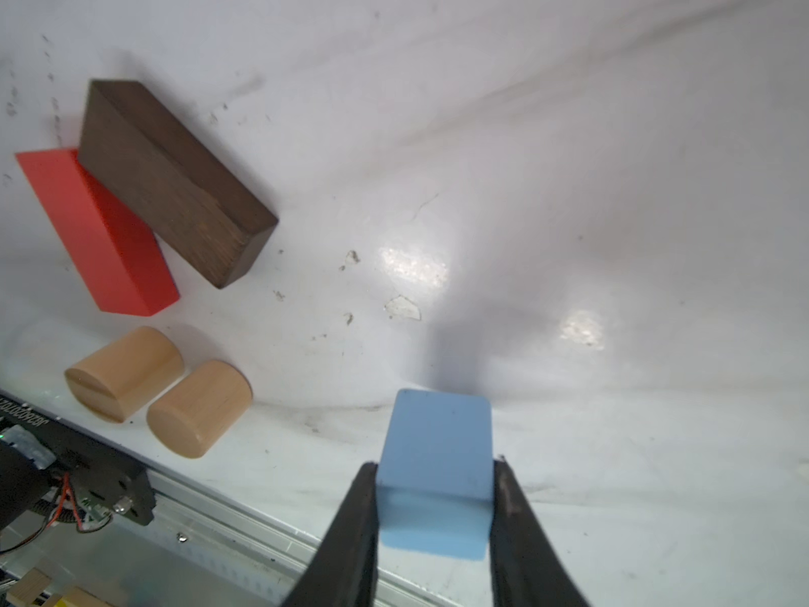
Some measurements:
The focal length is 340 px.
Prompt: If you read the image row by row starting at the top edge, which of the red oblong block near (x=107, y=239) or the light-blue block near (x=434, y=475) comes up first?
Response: the red oblong block

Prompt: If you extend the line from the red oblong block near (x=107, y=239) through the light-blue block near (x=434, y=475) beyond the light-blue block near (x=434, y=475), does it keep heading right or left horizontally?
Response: right

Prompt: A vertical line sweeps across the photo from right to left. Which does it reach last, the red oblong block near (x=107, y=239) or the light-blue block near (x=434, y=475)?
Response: the red oblong block

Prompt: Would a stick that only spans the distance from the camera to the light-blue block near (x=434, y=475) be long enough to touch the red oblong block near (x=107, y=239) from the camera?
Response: no

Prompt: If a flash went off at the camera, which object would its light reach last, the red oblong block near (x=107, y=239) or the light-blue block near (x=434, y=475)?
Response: the red oblong block

